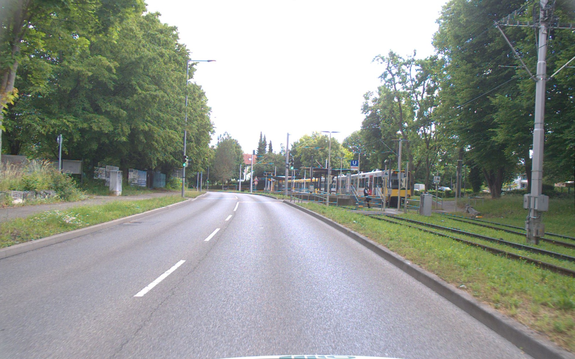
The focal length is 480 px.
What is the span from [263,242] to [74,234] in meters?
4.69

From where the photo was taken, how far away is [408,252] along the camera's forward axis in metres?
9.21

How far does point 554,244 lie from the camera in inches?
643

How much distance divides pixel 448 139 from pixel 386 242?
33957mm

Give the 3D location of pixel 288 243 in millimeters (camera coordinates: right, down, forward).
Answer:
(-98, 1546, 11634)

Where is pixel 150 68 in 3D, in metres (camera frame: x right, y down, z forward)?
(-8.65, -6.29, 29.55)

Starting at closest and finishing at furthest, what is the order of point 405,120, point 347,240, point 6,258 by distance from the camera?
1. point 6,258
2. point 347,240
3. point 405,120

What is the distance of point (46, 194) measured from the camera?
20.3 metres

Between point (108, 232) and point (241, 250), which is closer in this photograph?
point (241, 250)

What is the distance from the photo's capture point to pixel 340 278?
7671mm

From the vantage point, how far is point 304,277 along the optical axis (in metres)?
7.78

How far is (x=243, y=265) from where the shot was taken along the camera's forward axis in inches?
346

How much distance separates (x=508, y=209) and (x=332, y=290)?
3027cm

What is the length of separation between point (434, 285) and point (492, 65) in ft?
104

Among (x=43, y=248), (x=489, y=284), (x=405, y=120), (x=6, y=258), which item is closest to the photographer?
(x=489, y=284)

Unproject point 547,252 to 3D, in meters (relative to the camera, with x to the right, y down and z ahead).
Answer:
(7.10, 2.02, 13.43)

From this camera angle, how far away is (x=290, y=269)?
8388mm

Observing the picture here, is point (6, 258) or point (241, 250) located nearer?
point (6, 258)

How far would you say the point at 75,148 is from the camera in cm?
3051

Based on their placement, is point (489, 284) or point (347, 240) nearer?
point (489, 284)

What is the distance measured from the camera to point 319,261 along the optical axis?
9196 millimetres

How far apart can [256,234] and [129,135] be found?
20506 mm

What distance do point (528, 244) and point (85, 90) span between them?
25.1 m
